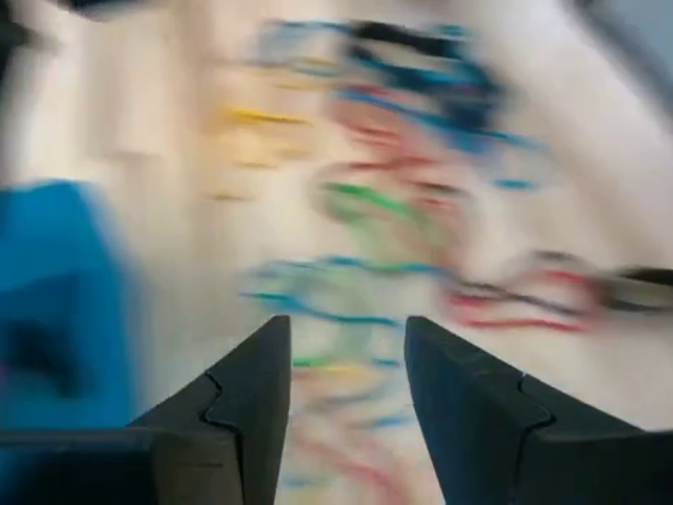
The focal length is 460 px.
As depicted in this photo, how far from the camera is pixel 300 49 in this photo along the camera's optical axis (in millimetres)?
371

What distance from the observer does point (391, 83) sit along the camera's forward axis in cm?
34.8

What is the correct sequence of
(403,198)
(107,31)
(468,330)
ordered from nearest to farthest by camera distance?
1. (468,330)
2. (403,198)
3. (107,31)

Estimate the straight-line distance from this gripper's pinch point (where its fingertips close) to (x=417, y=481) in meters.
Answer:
0.140

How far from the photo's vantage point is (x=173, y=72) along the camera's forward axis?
0.361 m

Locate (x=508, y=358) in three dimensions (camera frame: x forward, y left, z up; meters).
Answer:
(0.243, -0.090, -0.055)

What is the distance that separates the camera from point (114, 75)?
361 millimetres

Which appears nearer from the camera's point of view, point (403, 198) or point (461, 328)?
point (461, 328)

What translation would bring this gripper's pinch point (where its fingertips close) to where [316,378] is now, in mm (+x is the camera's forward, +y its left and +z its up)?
(128, 14, -46)

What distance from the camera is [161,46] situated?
378 mm

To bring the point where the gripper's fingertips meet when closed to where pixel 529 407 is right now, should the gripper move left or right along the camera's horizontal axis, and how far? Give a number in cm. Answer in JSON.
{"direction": "right", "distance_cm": 2.4}

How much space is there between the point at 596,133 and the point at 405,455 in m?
0.251

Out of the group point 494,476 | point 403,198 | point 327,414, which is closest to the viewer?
point 494,476

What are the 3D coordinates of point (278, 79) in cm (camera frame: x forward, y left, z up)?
(35.4, 4.6, 13.6)

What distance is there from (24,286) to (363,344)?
20.7 cm

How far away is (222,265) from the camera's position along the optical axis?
272 mm

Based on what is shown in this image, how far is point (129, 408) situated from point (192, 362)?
3.9 cm

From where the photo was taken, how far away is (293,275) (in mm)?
268

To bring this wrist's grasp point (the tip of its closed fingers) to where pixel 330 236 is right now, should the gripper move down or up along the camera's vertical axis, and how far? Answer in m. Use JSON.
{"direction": "up", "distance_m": 0.030}

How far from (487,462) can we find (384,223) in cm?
22.2

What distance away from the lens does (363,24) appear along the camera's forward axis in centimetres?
38.6

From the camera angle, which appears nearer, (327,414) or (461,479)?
(461,479)

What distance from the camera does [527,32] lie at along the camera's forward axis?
37.6cm

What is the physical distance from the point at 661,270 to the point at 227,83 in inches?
12.28

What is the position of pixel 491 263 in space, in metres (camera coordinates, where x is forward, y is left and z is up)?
(0.271, -0.090, -0.006)

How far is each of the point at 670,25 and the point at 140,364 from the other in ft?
1.501

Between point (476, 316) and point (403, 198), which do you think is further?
point (403, 198)
